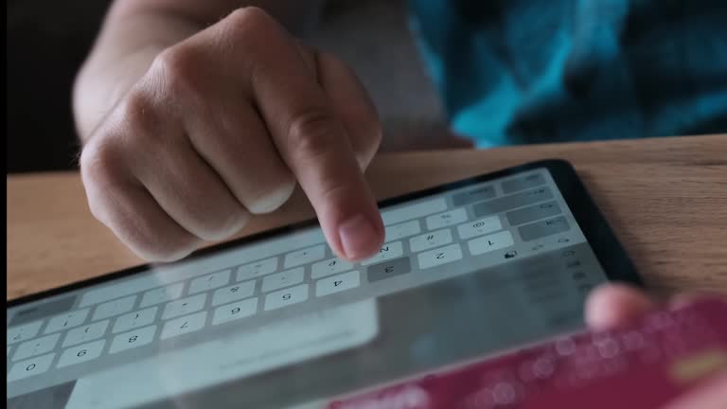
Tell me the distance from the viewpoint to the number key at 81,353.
The depth is 29.6 cm.
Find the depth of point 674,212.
29.1 cm.
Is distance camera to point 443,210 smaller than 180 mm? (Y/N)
N
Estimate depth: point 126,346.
Depth: 29.3 cm.
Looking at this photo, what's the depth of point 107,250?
Its depth is about 34.5 cm.
